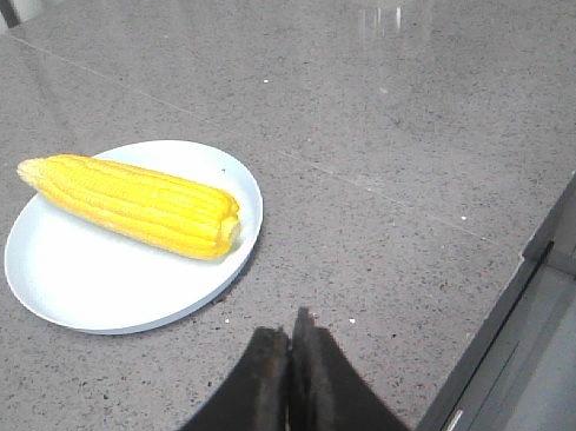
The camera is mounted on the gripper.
How wide do my fingers need to spread to hold the corn located at (186, 217), in inches?
1.9 in
How far is the white plate located at (86, 278) from me, looking through this camera, in inches?
16.0 in
